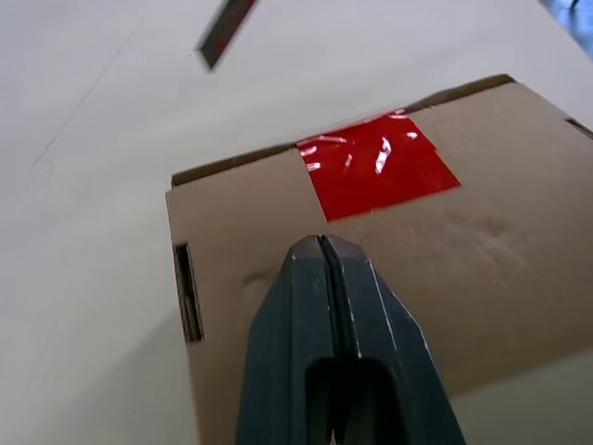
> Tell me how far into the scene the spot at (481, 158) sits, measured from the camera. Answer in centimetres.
about 12.0 centimetres
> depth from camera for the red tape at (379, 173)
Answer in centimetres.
about 12.1 centimetres
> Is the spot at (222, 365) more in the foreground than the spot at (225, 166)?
yes
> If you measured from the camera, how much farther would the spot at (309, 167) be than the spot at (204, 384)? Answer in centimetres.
about 4.1 centimetres
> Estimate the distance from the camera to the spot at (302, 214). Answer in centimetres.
about 11.2 centimetres
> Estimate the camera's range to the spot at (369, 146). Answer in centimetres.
about 12.8 centimetres
